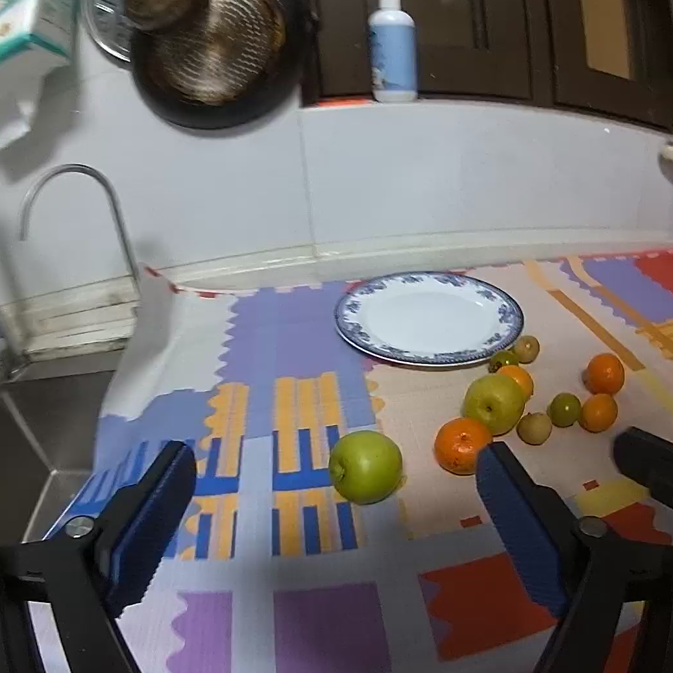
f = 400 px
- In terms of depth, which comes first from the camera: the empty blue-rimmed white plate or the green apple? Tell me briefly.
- The green apple.
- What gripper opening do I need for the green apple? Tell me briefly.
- Somewhere near 4.8 centimetres.
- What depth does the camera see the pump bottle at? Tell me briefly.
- Estimated at 40.8 centimetres.
